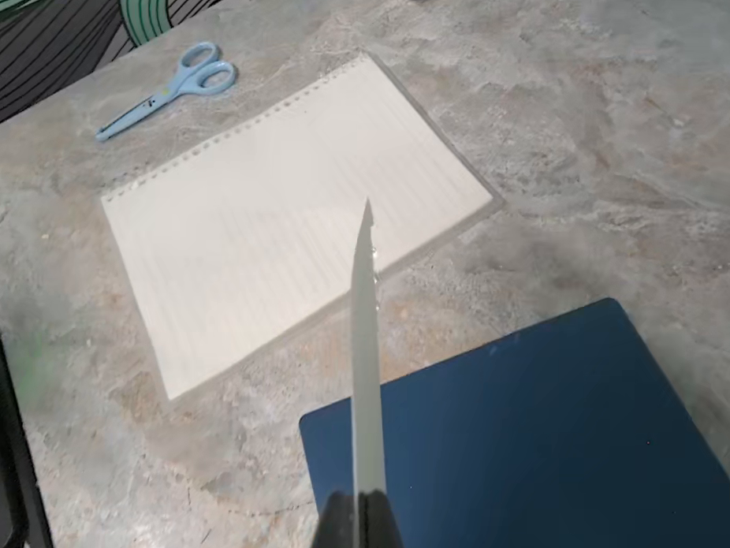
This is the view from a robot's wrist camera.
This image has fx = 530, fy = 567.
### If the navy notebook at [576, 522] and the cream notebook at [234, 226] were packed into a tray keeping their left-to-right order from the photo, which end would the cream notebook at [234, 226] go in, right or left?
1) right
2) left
2

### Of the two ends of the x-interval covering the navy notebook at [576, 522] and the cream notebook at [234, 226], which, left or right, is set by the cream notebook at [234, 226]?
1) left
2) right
1

